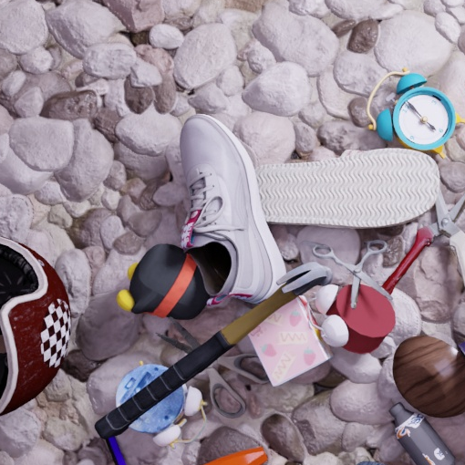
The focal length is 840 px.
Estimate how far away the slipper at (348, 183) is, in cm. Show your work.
Edges: (261, 200), (440, 182)
Actual span across the line of sight ≈ 24.0 cm
Span in pixels = √((440 − 261)² + (200 − 182)²) = 180 px
Distance from the camera = focal length × actual span ÷ span in pixels = 840 × 24.0 ÷ 180 = 112.0 cm
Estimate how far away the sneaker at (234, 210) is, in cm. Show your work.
Edges: (193, 115), (252, 303)
Actual span across the line of sight ≈ 25.3 cm
Span in pixels = √((252 − 193)² + (303 − 115)²) = 197 px
Distance from the camera = focal length × actual span ÷ span in pixels = 840 × 25.3 ÷ 197 = 107.9 cm
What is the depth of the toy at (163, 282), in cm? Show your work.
Edges: (116, 295), (210, 295)
Actual span across the line of sight ≈ 12.2 cm
Span in pixels = 210 − 116 = 94 px
Distance from the camera = focal length × actual span ÷ span in pixels = 840 × 12.2 ÷ 94 = 109.0 cm
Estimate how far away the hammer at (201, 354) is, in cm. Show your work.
Edges: (96, 431), (323, 266)
Actual span across the line of sight ≈ 33.3 cm
Span in pixels = √((323 − 96)² + (431 − 266)²) = 281 px
Distance from the camera = focal length × actual span ÷ span in pixels = 840 × 33.3 ÷ 281 = 99.5 cm
